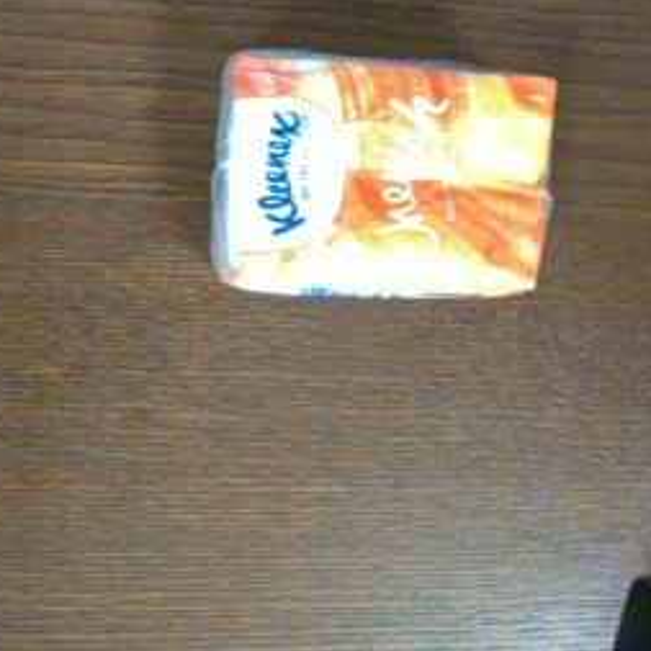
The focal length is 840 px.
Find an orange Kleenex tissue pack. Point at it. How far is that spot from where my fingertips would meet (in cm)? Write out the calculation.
Where the fingertips would meet: at (202, 631), depth ≈ 9.5 cm
Orange Kleenex tissue pack: at (382, 201), depth ≈ 19.0 cm
Forward = object depth - fingertip depth = 19.0 - 9.5 = 9.5 cm
Right of the fingertips ≈ 4.0 cm
Down from the fingertips ≈ -6.4 cm
Distance = √(forward² + right² + down²) = √(9.5² + 4.0² + (-6.4)²) = 12.1 cm
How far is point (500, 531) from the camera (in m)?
0.225
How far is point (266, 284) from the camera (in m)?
0.193
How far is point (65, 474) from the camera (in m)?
0.215
